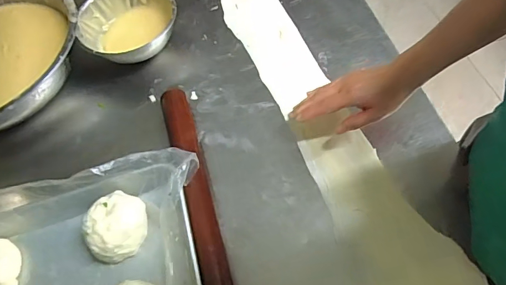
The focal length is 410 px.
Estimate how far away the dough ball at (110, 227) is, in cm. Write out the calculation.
Endpoints: (115, 191), (115, 264)
Real size: about 9.4 cm
Size in the image = 264 - 191 = 73 px
Distance = focal length * real size / size in the image = 410 * 9.4 / 73 = 52.8 cm
